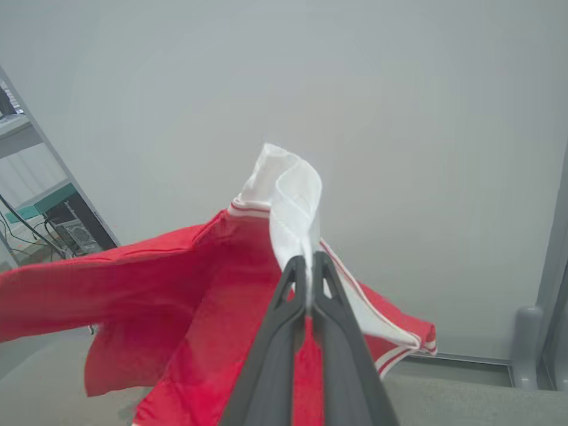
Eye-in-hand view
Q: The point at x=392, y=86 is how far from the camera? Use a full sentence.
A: From the viewpoint of this photo, the point at x=392, y=86 is 365 millimeters away.
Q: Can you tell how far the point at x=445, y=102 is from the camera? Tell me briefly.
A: The camera depth at the point at x=445, y=102 is 353 millimeters.
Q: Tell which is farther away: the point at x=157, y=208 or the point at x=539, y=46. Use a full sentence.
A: Between the point at x=157, y=208 and the point at x=539, y=46, the one lying at greater depth is the point at x=157, y=208.
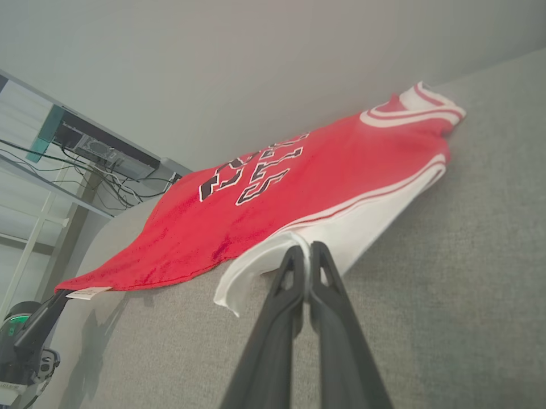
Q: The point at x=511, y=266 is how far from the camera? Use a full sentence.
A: From the viewpoint of this photo, the point at x=511, y=266 is 133 millimeters away.
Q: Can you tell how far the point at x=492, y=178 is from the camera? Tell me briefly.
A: The camera depth at the point at x=492, y=178 is 157 millimeters.
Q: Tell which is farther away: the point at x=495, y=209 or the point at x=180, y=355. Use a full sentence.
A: Between the point at x=495, y=209 and the point at x=180, y=355, the one lying at greater depth is the point at x=180, y=355.
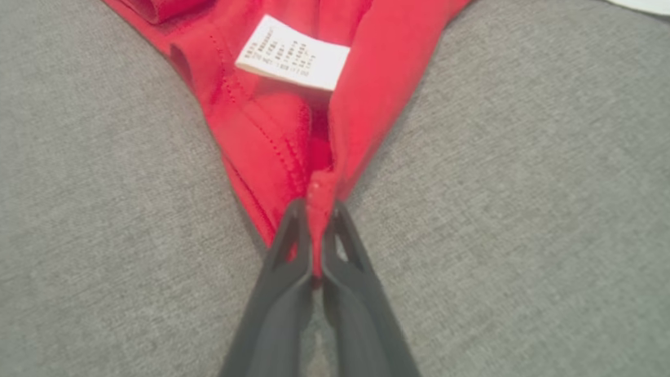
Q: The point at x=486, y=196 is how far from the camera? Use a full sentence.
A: From the viewpoint of this photo, the point at x=486, y=196 is 136 millimeters away.
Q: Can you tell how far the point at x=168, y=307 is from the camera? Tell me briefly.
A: The camera depth at the point at x=168, y=307 is 114 millimeters.
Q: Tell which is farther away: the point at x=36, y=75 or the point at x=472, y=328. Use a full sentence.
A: Between the point at x=36, y=75 and the point at x=472, y=328, the one lying at greater depth is the point at x=36, y=75.
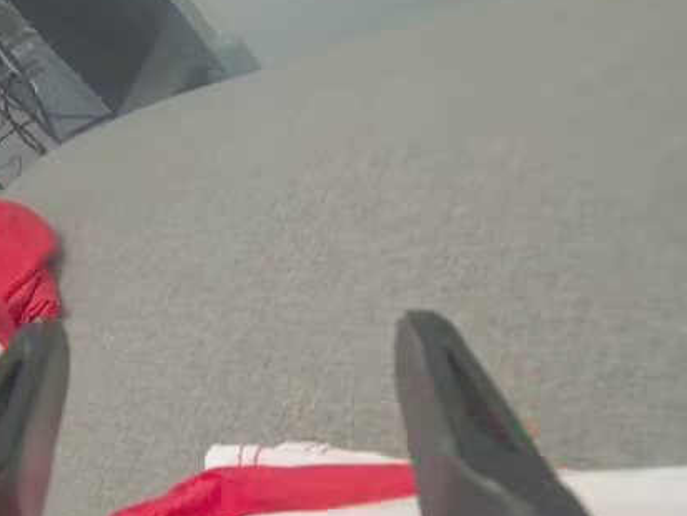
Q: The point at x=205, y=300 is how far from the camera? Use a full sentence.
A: From the viewpoint of this photo, the point at x=205, y=300 is 326 millimeters away.
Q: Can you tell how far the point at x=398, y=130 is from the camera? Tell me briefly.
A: The camera depth at the point at x=398, y=130 is 340 millimeters.
